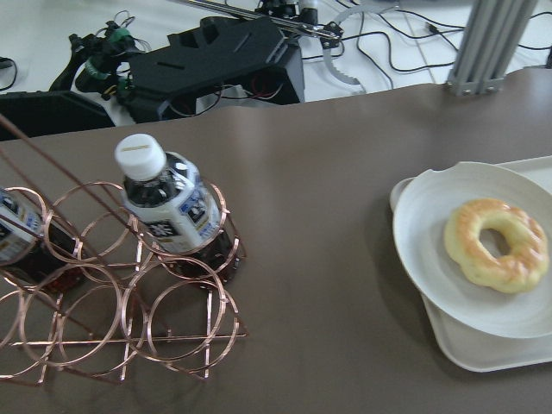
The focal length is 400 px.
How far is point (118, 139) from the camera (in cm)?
58.4
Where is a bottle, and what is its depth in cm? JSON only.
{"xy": [166, 193], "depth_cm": 29.9}
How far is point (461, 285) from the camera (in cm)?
41.7
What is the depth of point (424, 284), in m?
0.41
